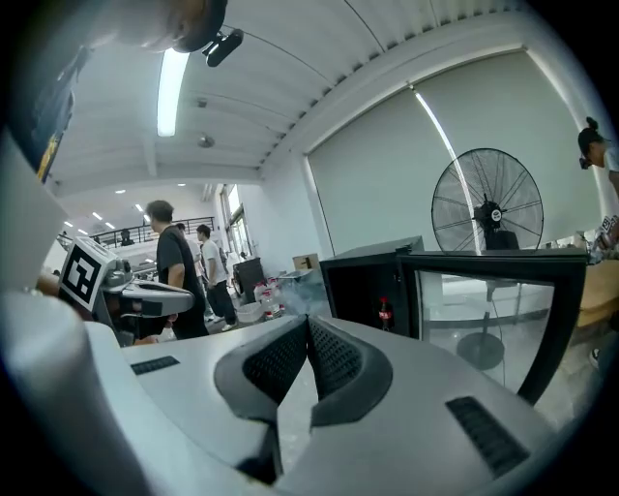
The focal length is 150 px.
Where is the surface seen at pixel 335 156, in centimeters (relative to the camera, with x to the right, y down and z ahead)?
(39.0, -128.1, 188.7)

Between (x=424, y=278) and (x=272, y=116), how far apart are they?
2.407 meters

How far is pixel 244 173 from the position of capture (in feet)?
8.830

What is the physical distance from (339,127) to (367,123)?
40.2cm

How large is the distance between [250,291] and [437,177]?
3.392m

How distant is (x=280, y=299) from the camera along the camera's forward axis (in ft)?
7.203

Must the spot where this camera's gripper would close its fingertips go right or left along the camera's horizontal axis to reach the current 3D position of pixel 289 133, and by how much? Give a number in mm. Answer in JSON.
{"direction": "left", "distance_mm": 282}

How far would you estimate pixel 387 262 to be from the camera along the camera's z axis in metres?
0.430

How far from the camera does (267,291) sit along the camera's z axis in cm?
220.3

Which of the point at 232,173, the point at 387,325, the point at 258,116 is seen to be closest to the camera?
the point at 387,325

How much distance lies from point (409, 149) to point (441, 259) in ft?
5.364

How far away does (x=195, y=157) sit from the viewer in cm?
184.1

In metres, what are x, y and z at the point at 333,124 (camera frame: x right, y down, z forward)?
(0.338, -1.621, 1.614)

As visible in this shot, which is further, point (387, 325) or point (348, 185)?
point (348, 185)

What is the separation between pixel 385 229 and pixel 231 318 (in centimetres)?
259.8

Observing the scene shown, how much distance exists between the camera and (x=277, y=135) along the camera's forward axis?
6.694ft

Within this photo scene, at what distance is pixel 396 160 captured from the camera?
134.6cm

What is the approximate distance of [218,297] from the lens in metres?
2.041

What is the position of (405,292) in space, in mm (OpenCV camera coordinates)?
(286, 133, 374)

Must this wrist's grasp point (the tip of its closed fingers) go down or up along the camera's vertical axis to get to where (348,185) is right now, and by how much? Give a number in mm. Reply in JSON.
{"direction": "up", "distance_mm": 869}

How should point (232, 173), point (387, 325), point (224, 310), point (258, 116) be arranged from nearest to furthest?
point (387, 325) → point (258, 116) → point (224, 310) → point (232, 173)

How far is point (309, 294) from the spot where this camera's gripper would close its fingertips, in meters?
1.805

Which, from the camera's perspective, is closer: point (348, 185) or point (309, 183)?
point (348, 185)

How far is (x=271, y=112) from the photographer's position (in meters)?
1.539

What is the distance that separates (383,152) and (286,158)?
1.594 m

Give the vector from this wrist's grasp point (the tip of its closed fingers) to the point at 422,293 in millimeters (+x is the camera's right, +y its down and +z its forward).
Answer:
(339, 82, 247)
